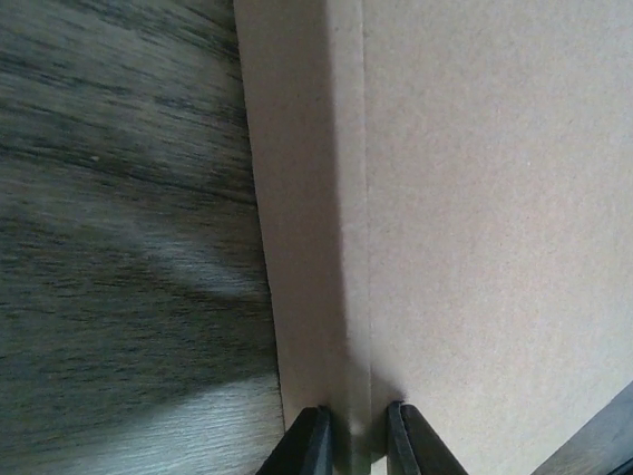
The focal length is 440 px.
Relative to where the gripper currently aims, the cardboard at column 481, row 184 lies 1 inch right and 2 inches up.
Ignoring sideways offset, the cardboard is ahead of the fingertips along the tool axis by 1 inch.
